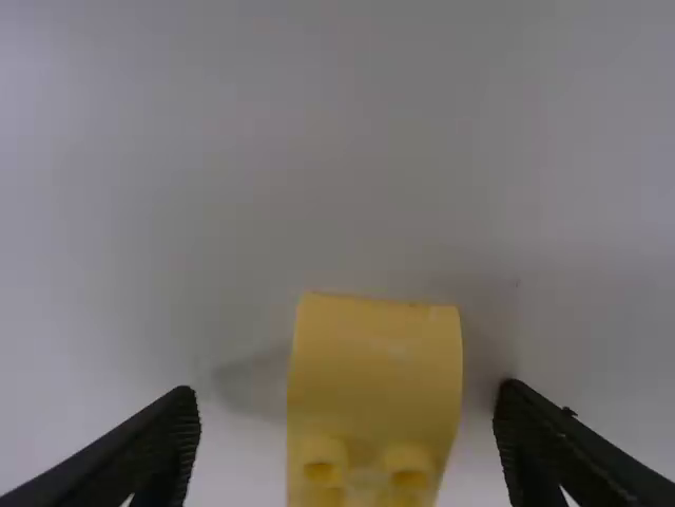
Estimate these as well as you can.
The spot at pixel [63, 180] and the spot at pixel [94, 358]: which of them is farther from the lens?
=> the spot at pixel [94, 358]
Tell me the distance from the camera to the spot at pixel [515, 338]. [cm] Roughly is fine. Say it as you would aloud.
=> nine centimetres
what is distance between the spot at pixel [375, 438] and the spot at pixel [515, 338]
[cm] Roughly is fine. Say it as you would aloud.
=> four centimetres
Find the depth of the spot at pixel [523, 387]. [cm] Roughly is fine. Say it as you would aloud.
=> nine centimetres
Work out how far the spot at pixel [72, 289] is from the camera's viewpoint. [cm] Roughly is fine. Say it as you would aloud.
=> nine centimetres
